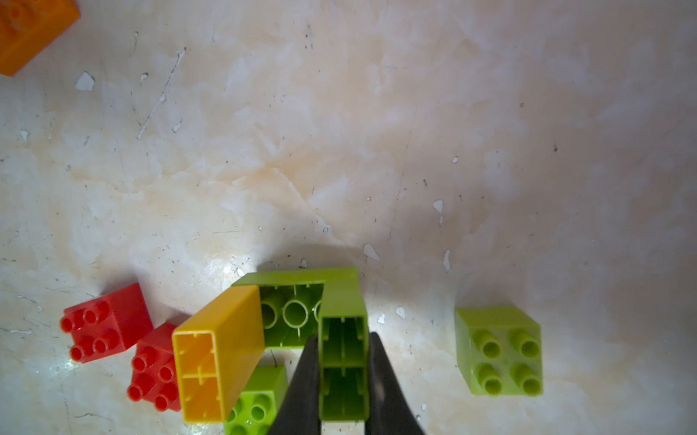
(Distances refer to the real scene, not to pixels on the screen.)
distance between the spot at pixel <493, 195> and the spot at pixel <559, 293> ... 58 mm
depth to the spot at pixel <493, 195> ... 126 mm
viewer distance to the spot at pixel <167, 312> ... 154 mm
